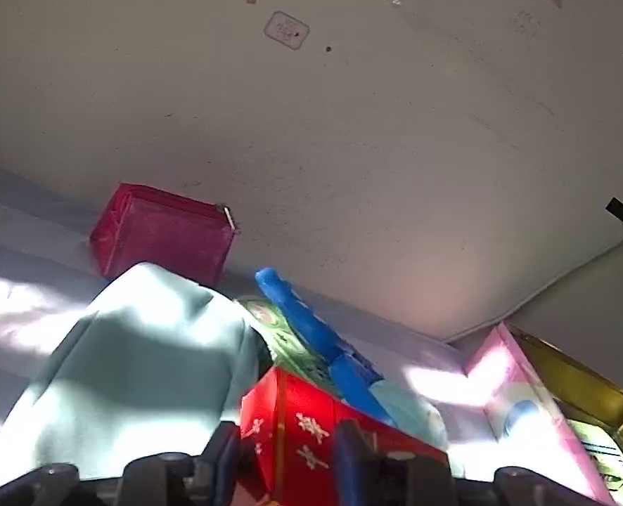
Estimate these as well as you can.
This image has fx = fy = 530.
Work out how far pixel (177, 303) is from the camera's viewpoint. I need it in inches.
About 12.4in
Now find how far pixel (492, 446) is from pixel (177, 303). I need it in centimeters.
About 31.3cm
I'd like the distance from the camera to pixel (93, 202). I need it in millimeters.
About 450mm
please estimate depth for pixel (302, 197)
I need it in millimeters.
About 490mm
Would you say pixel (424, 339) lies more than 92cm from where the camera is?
No
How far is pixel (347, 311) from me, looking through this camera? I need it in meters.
About 0.533m
